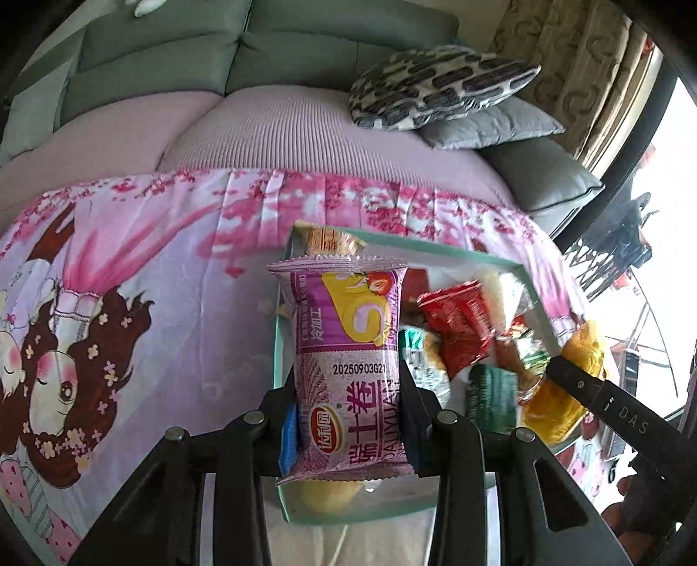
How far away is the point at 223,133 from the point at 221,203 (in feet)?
0.713

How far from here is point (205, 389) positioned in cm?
16.4

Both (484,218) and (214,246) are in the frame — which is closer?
(214,246)

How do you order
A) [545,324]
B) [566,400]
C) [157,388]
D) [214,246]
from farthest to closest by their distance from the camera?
1. [545,324]
2. [214,246]
3. [157,388]
4. [566,400]

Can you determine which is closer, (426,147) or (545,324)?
(545,324)

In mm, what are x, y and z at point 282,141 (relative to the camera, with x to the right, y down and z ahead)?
(-106, -258, 373)

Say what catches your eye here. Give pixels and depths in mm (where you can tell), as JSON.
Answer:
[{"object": "purple swiss-roll pack", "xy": [344, 348], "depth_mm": 95}, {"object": "red pack", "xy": [458, 327], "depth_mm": 189}, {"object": "grey-green sofa", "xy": [174, 57]}, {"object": "patterned cushion", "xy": [436, 83], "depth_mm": 377}, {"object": "yellow pack", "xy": [558, 392], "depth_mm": 133}, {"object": "pink cartoon-print cloth", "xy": [131, 261], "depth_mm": 198}]

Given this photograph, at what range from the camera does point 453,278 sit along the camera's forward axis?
11.17 inches

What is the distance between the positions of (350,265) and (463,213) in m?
0.347

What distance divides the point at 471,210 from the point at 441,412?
40.2 centimetres

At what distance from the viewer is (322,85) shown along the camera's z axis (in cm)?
64.9

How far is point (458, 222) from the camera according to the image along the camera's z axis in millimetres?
361

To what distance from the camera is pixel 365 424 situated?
0.088m

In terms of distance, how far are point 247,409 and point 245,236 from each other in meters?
0.165

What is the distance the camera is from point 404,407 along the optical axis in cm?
8.9

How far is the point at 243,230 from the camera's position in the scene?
0.826 feet

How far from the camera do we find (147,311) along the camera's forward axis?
0.589 ft

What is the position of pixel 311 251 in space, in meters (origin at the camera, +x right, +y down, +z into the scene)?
(-0.027, -0.035, 0.195)
